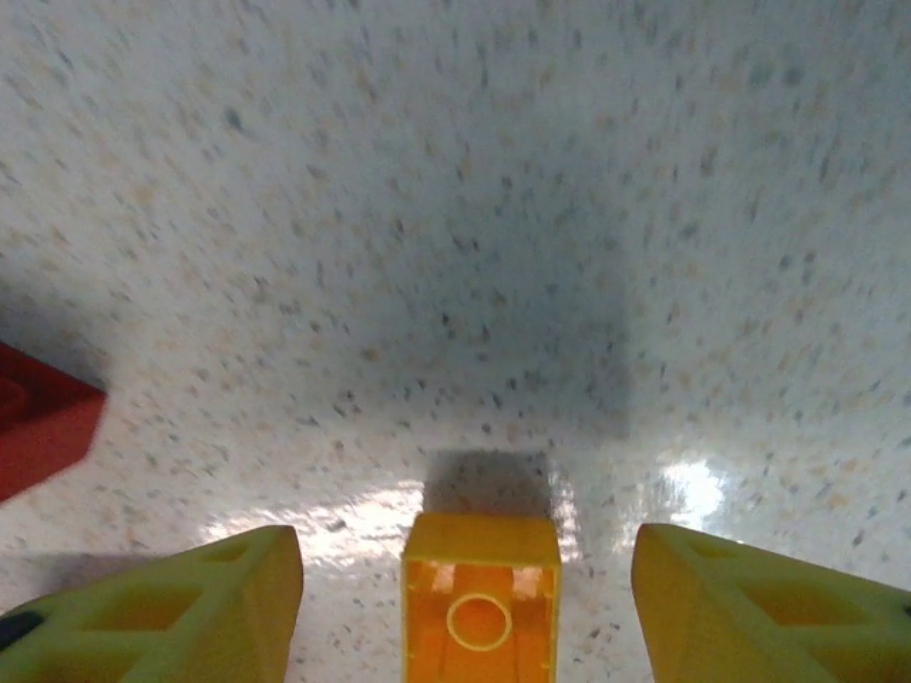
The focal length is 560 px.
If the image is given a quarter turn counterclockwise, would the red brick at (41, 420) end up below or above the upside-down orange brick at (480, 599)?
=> Below.
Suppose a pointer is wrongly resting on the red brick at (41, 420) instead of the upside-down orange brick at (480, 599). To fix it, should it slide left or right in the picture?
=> Right.
